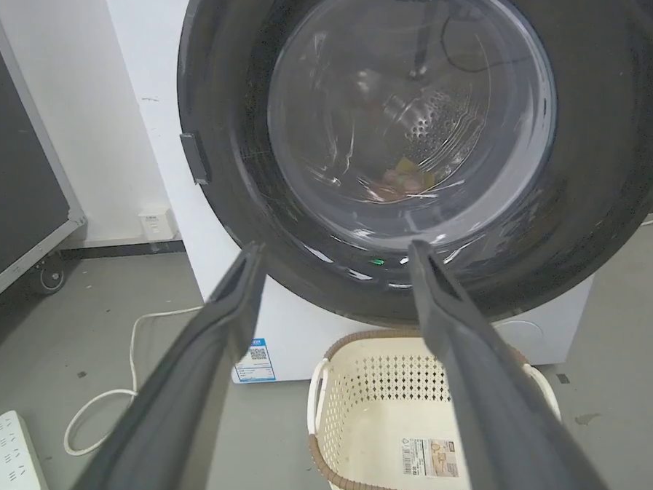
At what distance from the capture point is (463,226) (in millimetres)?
476

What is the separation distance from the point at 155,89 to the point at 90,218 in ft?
3.07

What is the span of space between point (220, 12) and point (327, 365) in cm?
47.0

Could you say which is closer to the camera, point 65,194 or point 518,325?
point 518,325

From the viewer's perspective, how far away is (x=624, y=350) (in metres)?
0.65

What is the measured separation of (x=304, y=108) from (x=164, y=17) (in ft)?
0.59

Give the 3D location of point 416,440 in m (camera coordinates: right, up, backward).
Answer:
(0.145, -0.313, -0.569)

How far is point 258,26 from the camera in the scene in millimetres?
368

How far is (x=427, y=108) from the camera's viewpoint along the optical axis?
44.0 cm

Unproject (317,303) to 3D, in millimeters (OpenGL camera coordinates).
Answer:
(-13, -83, -507)

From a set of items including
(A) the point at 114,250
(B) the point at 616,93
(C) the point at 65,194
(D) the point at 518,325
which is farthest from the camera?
(A) the point at 114,250

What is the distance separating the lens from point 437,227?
0.49 metres

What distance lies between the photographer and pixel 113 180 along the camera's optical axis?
1.08m

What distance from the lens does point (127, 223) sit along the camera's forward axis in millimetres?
1159

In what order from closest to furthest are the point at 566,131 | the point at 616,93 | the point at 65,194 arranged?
the point at 616,93
the point at 566,131
the point at 65,194

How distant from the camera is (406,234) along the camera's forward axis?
50.2 cm

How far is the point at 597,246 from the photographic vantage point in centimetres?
38.2

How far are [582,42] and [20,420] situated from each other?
1.07 meters

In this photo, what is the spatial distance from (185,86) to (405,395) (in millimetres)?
575

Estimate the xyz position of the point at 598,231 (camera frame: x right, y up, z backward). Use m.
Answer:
(0.307, 0.014, -0.380)

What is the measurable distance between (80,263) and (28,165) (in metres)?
0.39

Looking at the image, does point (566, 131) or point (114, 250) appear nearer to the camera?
point (566, 131)

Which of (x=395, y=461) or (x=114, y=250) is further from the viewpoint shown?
(x=114, y=250)
